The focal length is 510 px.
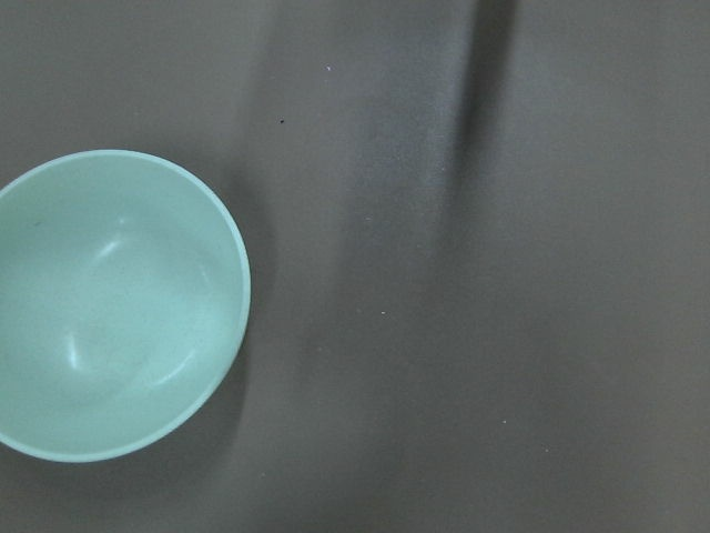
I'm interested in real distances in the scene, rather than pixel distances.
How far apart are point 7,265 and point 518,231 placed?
0.259 m

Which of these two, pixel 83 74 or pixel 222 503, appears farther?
pixel 83 74

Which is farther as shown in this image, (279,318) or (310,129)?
(310,129)

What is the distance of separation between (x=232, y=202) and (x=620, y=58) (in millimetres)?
241

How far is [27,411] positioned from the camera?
22.5cm

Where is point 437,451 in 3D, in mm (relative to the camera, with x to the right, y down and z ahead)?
(40, 93, 255)

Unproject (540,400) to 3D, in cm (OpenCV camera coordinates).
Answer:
(9.3, 6.9, 26.0)

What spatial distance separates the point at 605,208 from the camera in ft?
0.922

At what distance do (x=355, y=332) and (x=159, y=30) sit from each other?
0.709 ft

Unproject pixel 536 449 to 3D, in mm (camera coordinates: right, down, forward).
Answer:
(89, 92, 255)

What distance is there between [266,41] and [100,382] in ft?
0.695

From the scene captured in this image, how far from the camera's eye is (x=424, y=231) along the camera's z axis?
0.918 ft

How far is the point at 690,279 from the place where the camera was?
0.892 ft

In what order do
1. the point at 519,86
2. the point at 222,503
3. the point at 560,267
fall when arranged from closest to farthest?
the point at 222,503, the point at 560,267, the point at 519,86

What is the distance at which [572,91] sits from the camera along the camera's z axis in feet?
0.972

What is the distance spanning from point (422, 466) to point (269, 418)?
8.0cm

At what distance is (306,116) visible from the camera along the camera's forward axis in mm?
295

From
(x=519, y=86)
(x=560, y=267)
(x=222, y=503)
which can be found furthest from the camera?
(x=519, y=86)

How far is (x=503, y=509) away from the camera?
0.249 metres

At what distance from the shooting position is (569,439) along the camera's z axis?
25.6 centimetres

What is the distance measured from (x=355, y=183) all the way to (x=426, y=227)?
4.6 centimetres

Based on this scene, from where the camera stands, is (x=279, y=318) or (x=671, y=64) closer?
(x=279, y=318)

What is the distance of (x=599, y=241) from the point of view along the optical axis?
0.277 m
